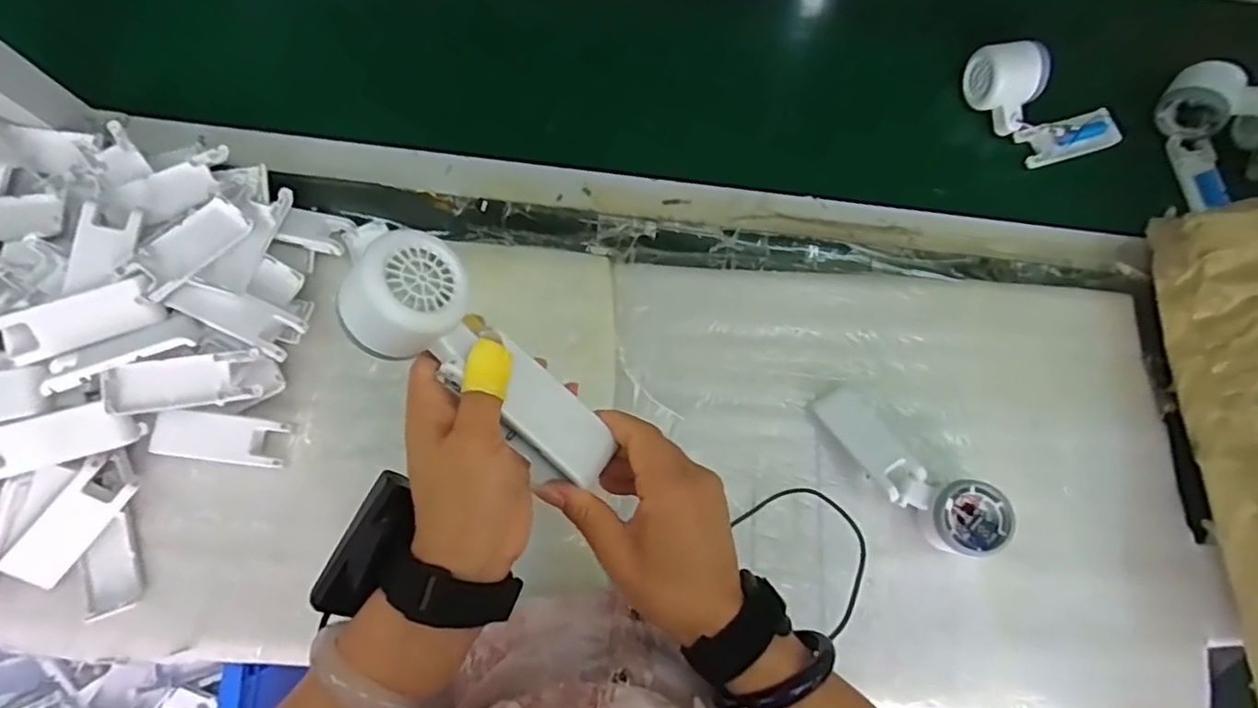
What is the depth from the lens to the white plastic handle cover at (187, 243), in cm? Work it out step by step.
Edge pixels: (144, 295), (246, 218)
Physical size across the line of sight ≈ 10.3 cm
Size in pixels = √((246 - 144)² + (295 - 218)²) = 128 px
Focal length ≈ 620 px
Depth = focal length · physical size / size in pixels = 620 · 10.3 / 128 = 49.9 cm
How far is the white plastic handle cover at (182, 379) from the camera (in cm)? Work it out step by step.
Edge pixels: (99, 376), (260, 358)
Physical size across the line of sight ≈ 12.6 cm
Size in pixels = √((260 - 99)² + (376 - 358)²) = 162 px
Depth = focal length · physical size / size in pixels = 620 · 12.6 / 162 = 48.2 cm
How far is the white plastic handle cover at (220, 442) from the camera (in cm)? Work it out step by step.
Edge pixels: (155, 417), (291, 432)
Physical size across the line of sight ≈ 11.1 cm
Size in pixels = √((291 - 155)² + (432 - 417)²) = 137 px
Depth = focal length · physical size / size in pixels = 620 · 11.1 / 137 = 50.2 cm
